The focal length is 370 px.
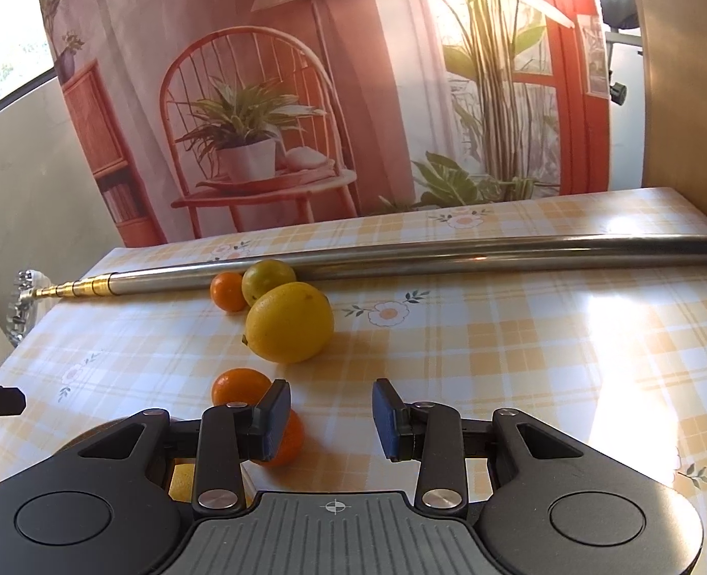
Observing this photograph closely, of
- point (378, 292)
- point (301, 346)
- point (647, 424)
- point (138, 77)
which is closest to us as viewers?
point (647, 424)

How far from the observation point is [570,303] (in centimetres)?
25.5

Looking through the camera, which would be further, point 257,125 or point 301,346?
point 257,125

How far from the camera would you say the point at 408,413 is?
102 mm

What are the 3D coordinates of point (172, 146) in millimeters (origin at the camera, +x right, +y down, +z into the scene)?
(-412, -329, 765)

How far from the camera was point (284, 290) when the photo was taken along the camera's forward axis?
253 mm

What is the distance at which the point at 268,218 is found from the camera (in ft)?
2.722

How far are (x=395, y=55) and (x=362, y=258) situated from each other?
44.9cm

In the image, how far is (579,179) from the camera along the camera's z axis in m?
0.587

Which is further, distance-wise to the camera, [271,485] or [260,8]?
[260,8]

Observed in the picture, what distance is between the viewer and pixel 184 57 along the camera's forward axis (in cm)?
62.5

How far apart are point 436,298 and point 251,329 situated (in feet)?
0.470

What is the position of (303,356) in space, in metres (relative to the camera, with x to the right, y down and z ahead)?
(-0.033, 0.046, 0.251)

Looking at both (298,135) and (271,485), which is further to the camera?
(298,135)

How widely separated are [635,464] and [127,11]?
40.93 inches

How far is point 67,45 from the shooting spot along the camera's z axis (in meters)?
0.618

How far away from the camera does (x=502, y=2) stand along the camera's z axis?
45.4 centimetres

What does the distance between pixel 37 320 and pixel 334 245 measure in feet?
1.933

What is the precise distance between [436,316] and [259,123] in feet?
1.965

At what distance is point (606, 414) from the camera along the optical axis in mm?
174

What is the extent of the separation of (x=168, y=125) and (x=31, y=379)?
0.633 m

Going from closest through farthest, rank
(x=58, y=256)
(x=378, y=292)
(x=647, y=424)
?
(x=647, y=424) < (x=378, y=292) < (x=58, y=256)

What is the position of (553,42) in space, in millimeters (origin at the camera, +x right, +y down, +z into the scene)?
(338, -408, 472)
